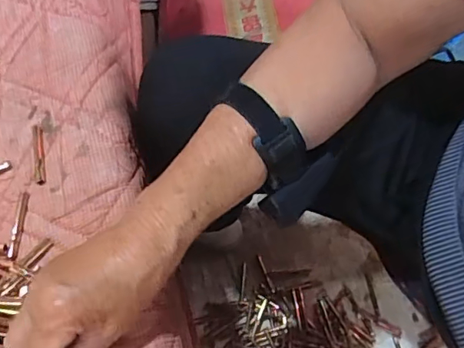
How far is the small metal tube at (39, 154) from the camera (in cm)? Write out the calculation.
Edge pixels: (37, 123), (40, 185)
True size ≈ 5.7 cm
Size in the image = sqrt((40 - 37)^2 + (185 - 123)^2) = 62 px
Focal length ≈ 500 px
Depth = focal length * true size / size in the image = 500 * 5.7 / 62 = 46.0 cm
